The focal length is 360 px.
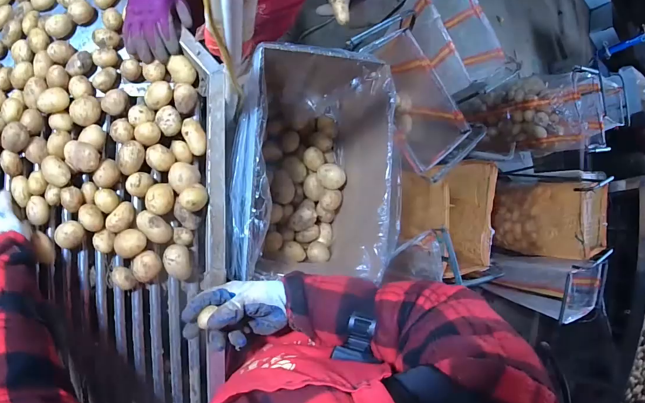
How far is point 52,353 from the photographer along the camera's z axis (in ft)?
0.995

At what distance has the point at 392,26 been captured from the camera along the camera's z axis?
738mm

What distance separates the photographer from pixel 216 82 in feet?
1.696

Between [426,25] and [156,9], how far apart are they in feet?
2.148

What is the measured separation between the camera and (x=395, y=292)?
442 millimetres

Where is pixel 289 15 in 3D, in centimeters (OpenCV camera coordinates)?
(-6.2, -43.6, 76.7)

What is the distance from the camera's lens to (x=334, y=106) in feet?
2.374

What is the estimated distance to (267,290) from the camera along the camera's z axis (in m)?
0.473

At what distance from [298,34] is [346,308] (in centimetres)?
125.0

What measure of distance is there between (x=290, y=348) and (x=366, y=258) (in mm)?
225

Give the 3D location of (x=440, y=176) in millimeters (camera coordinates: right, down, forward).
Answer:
(255, -47, 742)

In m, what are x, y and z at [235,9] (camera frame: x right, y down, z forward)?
(-0.076, -0.182, 0.299)

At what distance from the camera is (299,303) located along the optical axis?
0.468 metres

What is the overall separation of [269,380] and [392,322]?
7.63 inches

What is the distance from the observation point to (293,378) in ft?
0.909

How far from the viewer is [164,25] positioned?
0.461 meters

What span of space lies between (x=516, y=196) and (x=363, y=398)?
54.96 inches
